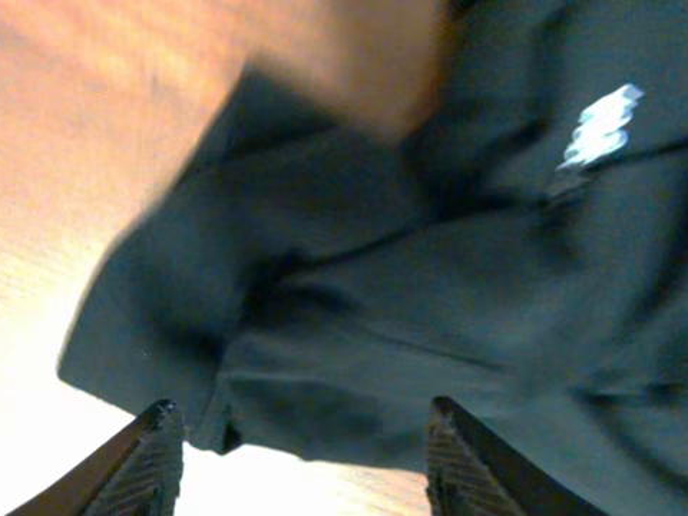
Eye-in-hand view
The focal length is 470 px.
Along the hand's own axes, what displacement gets it to the small white logo at pixel (601, 136)?
a) 14 cm to the right; 3 cm up; 14 cm forward
b) 14 cm to the right; 3 cm down; 14 cm forward
c) 14 cm to the left; 3 cm up; 14 cm forward
d) 14 cm to the left; 3 cm down; 14 cm forward
Answer:
a
In gripper-forward terms, how far away is the black cloth at pixel (353, 277) from the tips?
a) 21 cm
b) 11 cm
Answer:
b
Give me the side offset to the black cloth at pixel (353, 277), measured from the fingertips.
a) 3 cm to the left
b) 3 cm to the right
Answer:
b
